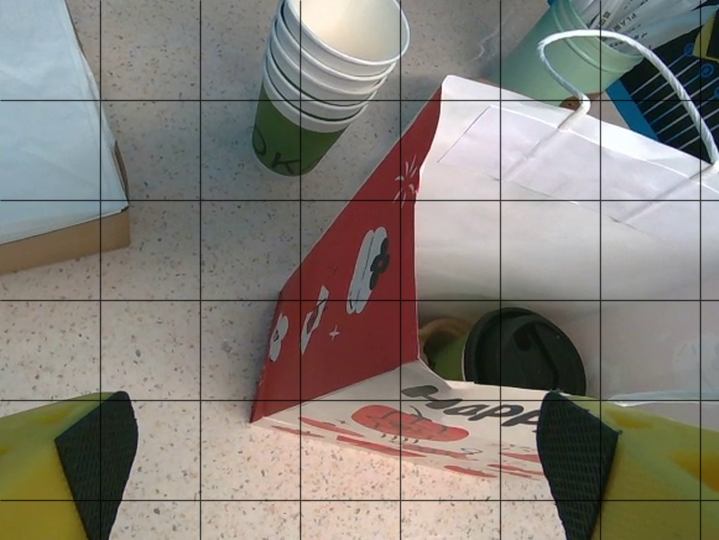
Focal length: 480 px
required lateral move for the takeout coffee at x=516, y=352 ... Right
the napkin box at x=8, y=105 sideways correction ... Left 0.230 meters
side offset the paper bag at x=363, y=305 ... Right 0.010 meters
